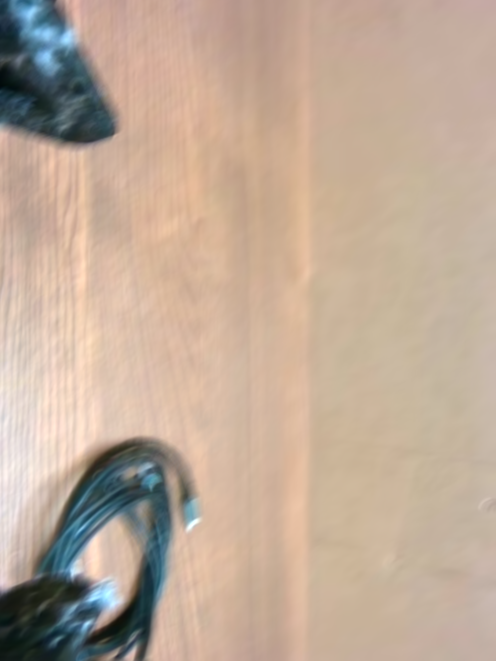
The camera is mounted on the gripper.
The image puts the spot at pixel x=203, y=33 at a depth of 41.0 cm.
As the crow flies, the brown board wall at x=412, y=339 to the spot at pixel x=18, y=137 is 46.2 cm.
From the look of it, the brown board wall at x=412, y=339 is 55.5 cm from the camera.
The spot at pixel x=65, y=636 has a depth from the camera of 7.2 cm.
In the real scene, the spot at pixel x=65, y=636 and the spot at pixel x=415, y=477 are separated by 55.3 cm, point to point.
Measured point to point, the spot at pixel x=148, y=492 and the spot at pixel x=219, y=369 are 14.0 cm apart.
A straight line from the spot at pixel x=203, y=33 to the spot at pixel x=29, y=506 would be 40.4 cm long.
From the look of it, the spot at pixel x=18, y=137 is 25.7 cm from the camera.
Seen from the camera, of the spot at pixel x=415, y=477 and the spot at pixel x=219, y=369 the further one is the spot at pixel x=415, y=477.
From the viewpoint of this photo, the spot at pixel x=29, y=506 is 25.3 cm away.
